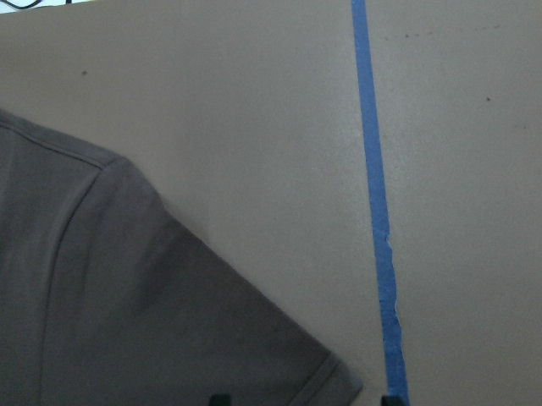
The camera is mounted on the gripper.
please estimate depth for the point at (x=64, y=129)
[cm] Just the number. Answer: 29.5
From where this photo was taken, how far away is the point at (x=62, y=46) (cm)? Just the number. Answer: 32.5
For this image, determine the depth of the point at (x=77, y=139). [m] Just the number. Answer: 0.289
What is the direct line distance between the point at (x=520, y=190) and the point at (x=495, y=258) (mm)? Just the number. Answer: 45
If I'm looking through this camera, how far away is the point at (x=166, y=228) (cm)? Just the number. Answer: 25.3
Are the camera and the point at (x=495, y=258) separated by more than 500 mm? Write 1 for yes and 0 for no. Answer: 0
